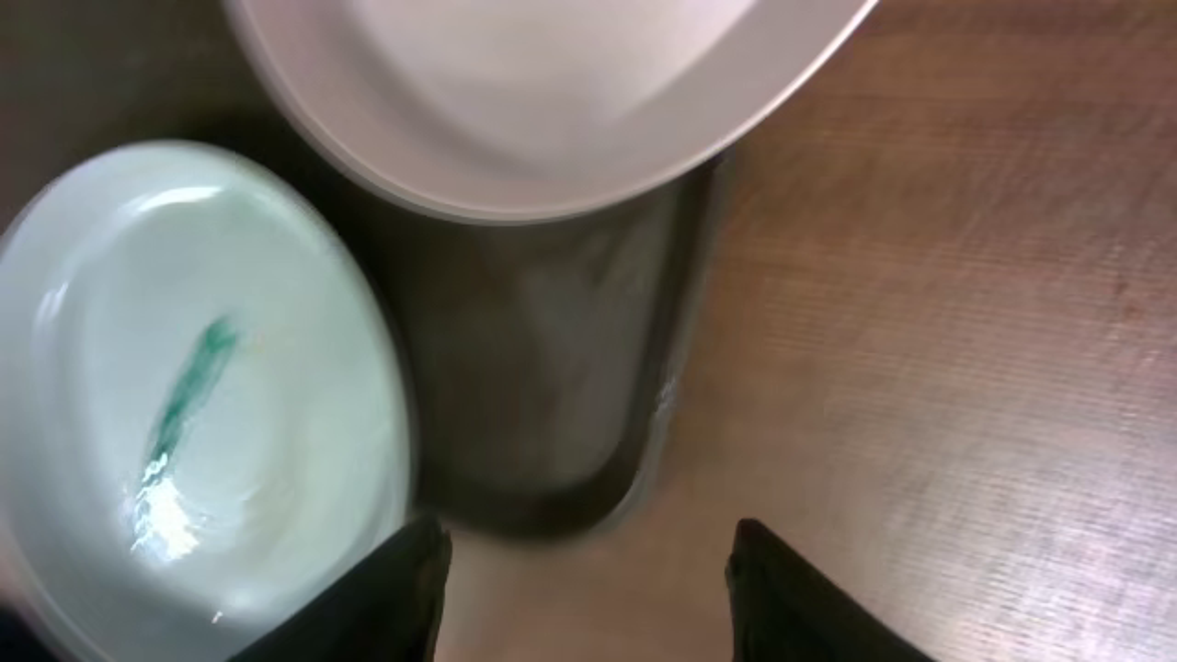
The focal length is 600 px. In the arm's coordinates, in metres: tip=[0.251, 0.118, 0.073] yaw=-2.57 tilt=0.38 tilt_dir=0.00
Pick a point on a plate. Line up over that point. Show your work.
Plate: pixel (206, 414)
Going straight down, the gripper lands at: (676, 390)
Error right in the image ≈ -0.176 m
Error up in the image ≈ -0.027 m
Image right, in the arm's axes = (cos(yaw), sin(yaw)) = (cos(-2.57), sin(-2.57)) = (-0.841, -0.541)
Image up, in the arm's axes = (-sin(yaw), cos(yaw)) = (0.541, -0.841)
Move = error right * image right + error up * image up = -0.176 * (-0.841, -0.541) + (-0.027) * (0.541, -0.841) = (0.133, 0.118) m
Goal = tip + move = (0.251, 0.118) + (0.133, 0.118) = (0.384, 0.236) m
Length of the move = sqrt(0.133^2 + 0.118^2) = 0.178 m
Already lined up (within 0.02 m)? 0.178 >= 0.02, so no
